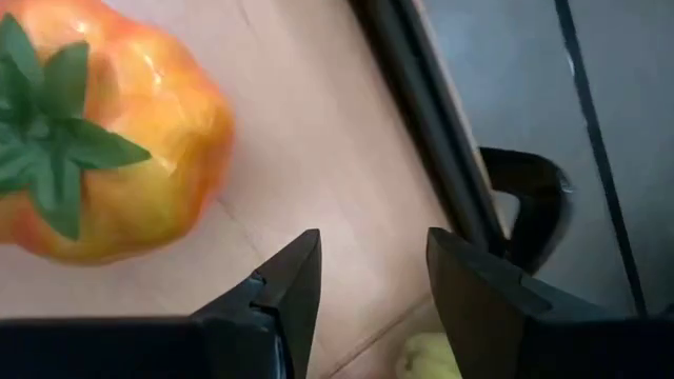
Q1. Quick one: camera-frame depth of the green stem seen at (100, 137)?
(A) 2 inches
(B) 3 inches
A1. B

